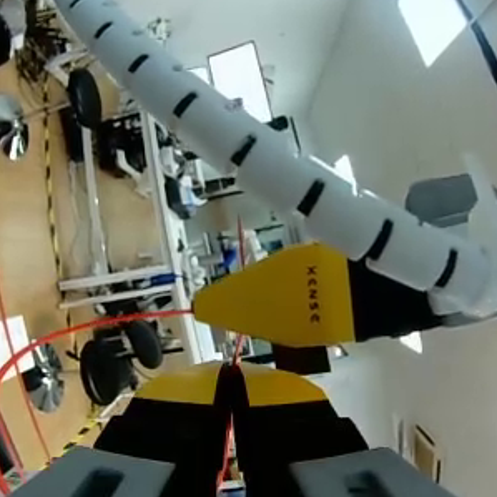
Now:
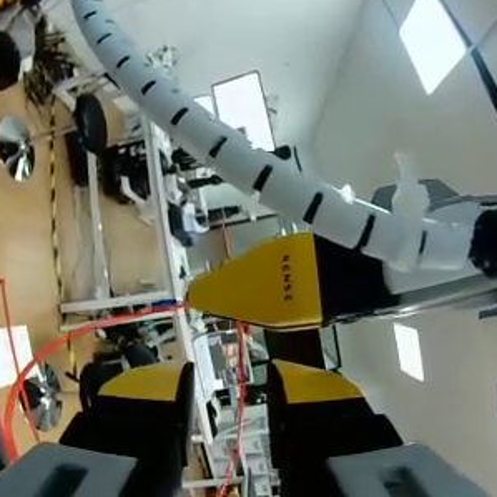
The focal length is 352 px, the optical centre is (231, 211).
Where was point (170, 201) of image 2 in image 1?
[167, 174]
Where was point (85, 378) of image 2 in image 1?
[86, 356]
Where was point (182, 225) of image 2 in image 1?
[179, 198]
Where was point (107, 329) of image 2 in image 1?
[106, 305]
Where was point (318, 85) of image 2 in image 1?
[314, 55]
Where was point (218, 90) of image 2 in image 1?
[213, 61]
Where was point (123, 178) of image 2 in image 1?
[119, 152]
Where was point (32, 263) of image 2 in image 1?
[28, 241]
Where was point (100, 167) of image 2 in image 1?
[95, 141]
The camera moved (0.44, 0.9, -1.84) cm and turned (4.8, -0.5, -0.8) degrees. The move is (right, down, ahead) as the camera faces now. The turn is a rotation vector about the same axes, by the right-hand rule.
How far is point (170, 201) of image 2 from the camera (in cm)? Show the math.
Same point in image 1: (167, 174)
Lens distortion: small
Corrected for the turn = (167, 174) rotated by (-4.8, 0.5, 0.8) degrees = (171, 203)
Shift in y = 203 - 201 = 2 px, too small to triangulate
Depth by eye: about 193.8 cm
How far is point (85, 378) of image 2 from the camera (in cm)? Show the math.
Same point in image 1: (86, 356)
Lens distortion: too large to triangulate
Depth by eye: about 130.8 cm
